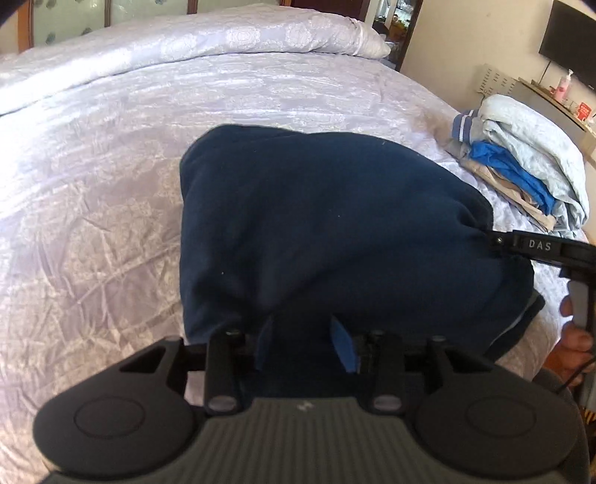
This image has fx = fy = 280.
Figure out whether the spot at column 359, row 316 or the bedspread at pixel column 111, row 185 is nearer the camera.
The spot at column 359, row 316.
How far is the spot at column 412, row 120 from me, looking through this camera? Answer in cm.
~49.6 centimeters.
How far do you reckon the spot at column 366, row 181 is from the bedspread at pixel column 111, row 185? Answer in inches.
~10.2 inches.
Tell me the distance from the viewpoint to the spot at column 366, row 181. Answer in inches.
~7.0 inches.
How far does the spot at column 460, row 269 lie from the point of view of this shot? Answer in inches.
~6.6 inches.
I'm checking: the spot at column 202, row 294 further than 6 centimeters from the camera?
Yes.
